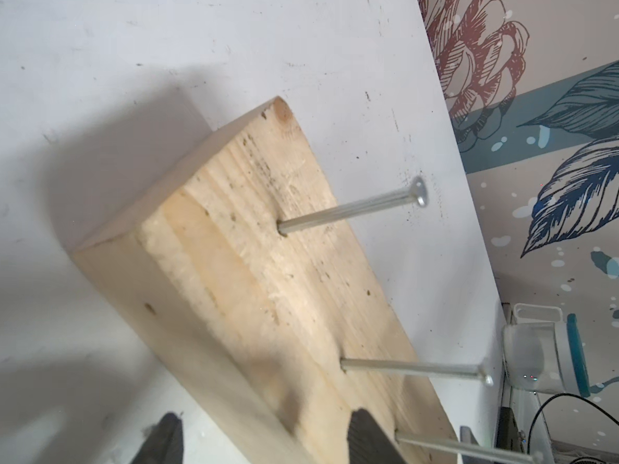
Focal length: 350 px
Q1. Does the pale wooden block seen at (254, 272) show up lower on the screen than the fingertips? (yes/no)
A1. no

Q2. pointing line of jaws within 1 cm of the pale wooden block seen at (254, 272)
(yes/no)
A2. no

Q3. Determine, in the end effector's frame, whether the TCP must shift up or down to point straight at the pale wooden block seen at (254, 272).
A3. up

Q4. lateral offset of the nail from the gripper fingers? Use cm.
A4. right 7.6 cm

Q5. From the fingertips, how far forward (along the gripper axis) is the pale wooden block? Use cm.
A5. around 2.2 cm

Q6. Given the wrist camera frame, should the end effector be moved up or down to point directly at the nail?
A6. down

